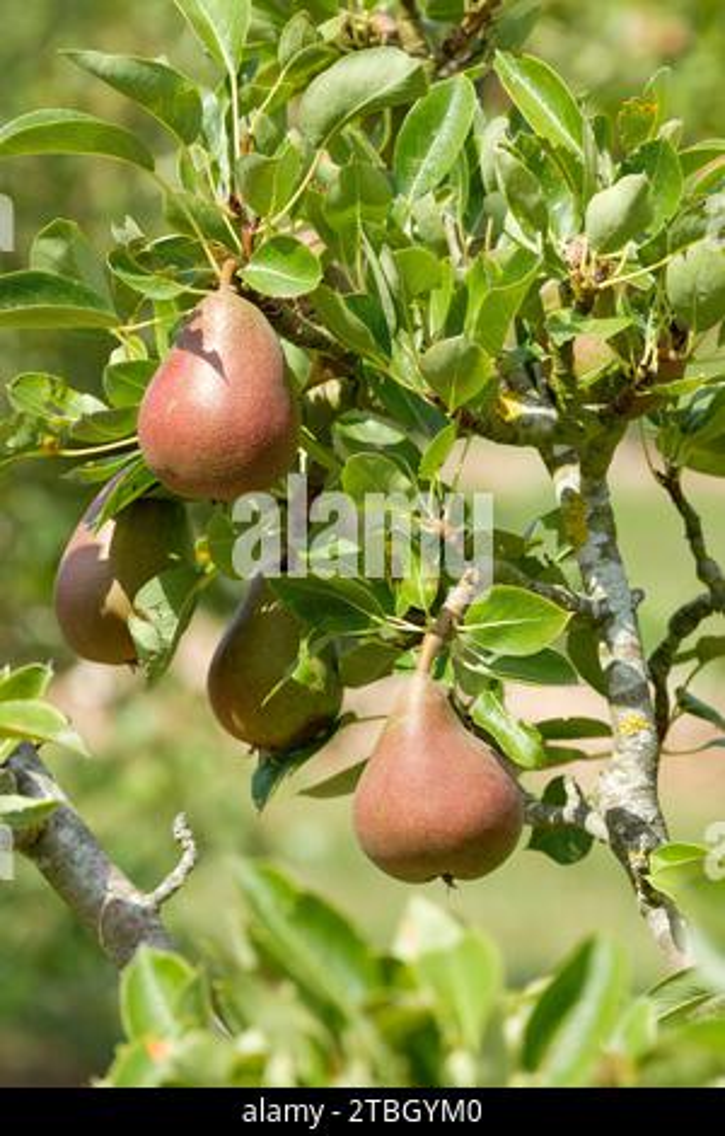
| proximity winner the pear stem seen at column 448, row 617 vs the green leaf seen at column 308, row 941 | green leaf |
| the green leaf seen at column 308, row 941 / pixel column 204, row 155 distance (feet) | 1.3 |
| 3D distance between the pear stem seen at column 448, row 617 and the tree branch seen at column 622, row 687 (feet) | 0.3 |
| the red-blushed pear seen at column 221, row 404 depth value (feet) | 4.0 |
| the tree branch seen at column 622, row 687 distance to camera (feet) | 4.3 |
